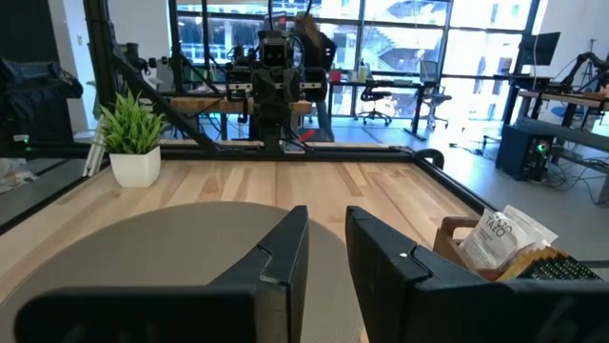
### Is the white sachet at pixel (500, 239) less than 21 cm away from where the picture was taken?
no

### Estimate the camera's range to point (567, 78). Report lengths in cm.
Around 338.7 cm.

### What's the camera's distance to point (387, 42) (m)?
It's about 4.573 m away.

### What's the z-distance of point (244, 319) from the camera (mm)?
Approximately 34 mm.

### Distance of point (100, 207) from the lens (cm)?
The camera is 50.5 cm from point (100, 207).

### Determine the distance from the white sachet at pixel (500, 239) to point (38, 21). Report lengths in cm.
Around 397.8 cm.

